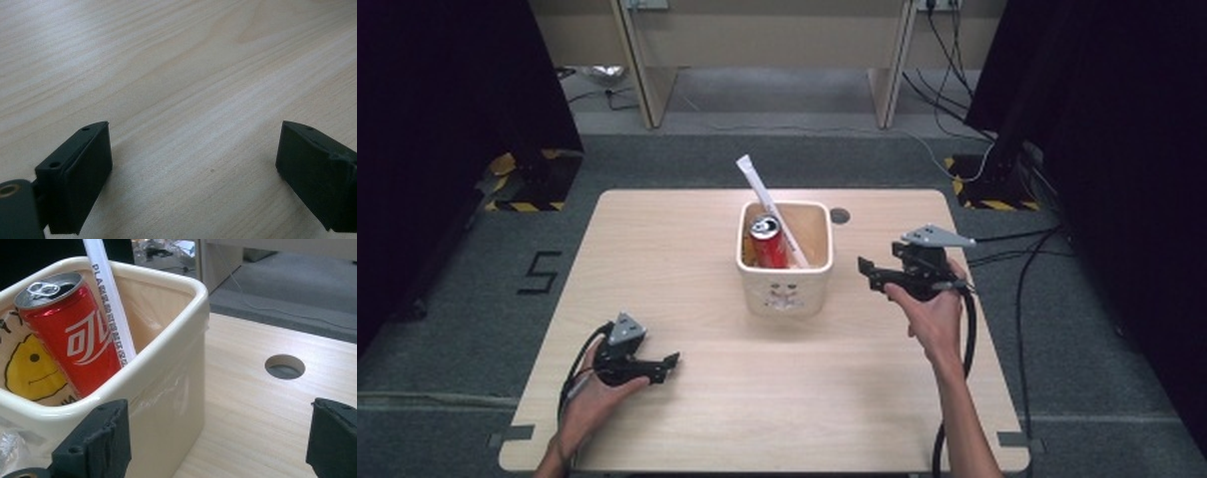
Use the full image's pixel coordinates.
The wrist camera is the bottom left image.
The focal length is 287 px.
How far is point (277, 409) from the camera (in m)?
0.315
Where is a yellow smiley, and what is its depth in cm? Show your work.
Pixel: (36, 373)
Edge pixels: (13, 352), (47, 396)
Size in the image = sqrt((47 - 13)**2 + (396 - 352)**2) = 56 px
Actual size ~ 5.5 cm
Distance from the camera = focal length * actual size / size in the image = 287 * 5.5 / 56 = 28.2 cm
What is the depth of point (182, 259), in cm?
220.7
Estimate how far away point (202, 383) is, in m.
0.260
